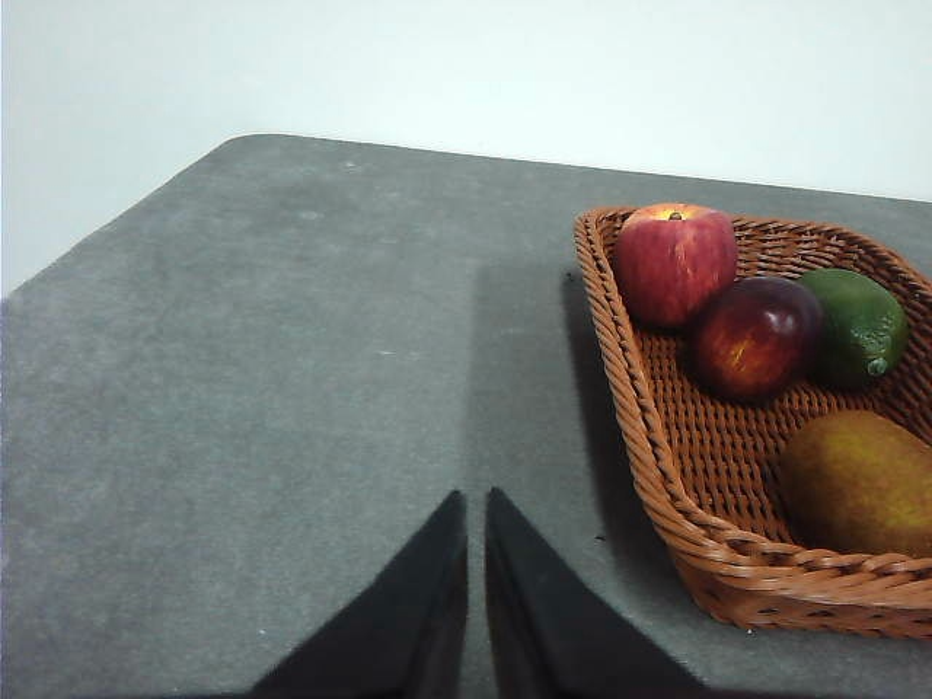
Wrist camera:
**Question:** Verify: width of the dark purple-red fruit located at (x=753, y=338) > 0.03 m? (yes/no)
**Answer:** Yes.

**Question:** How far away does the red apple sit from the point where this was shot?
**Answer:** Its depth is about 0.363 m.

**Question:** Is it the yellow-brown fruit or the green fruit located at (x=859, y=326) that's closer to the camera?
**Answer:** The yellow-brown fruit, it seems.

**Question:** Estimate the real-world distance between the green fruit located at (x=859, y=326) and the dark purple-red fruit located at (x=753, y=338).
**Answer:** That's roughly 0.064 m.

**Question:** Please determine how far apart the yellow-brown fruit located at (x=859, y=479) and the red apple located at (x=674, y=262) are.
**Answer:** That's roughly 0.156 m.

